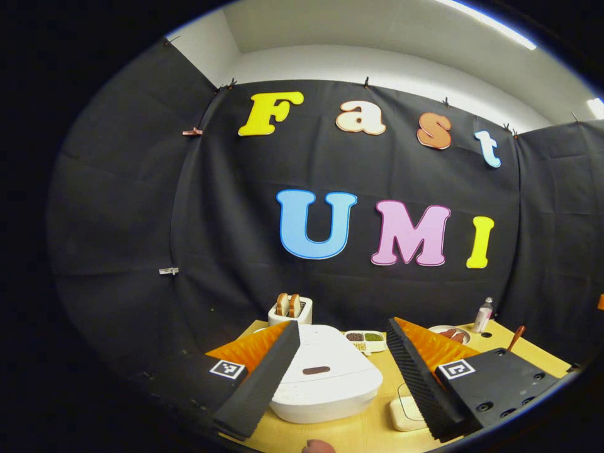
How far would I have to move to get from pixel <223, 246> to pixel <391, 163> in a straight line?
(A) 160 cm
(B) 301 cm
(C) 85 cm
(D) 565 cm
C
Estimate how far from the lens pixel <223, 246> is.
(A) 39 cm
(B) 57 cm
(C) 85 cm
C
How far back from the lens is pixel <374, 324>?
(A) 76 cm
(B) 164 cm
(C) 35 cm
A
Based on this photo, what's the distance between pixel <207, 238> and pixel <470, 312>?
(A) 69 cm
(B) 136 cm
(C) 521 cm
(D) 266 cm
B
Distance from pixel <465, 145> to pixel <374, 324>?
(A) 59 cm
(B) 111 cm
B
